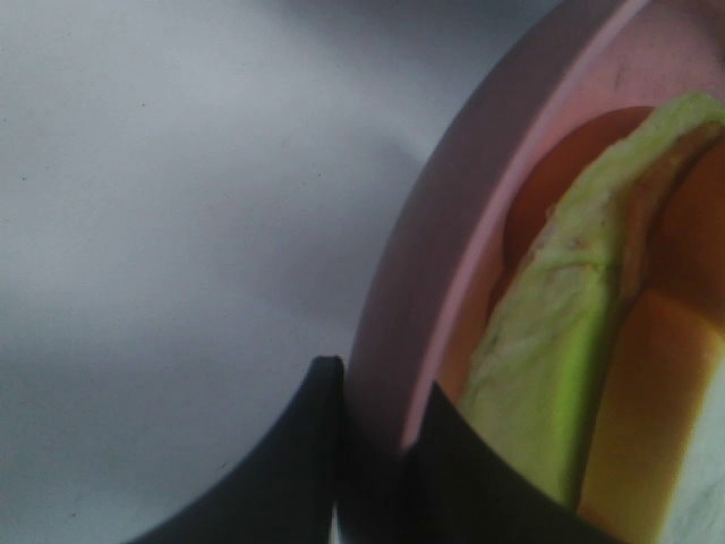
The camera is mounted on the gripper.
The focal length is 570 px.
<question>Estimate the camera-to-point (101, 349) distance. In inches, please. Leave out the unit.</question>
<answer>9.0</answer>
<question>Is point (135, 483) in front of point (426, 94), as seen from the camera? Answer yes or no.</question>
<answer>yes</answer>
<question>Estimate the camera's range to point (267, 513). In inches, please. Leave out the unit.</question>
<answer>2.5</answer>
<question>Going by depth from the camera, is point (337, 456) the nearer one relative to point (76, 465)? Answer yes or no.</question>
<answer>yes</answer>
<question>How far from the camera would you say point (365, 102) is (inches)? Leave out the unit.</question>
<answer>11.2</answer>
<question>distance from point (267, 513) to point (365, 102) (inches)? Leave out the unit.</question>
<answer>9.6</answer>
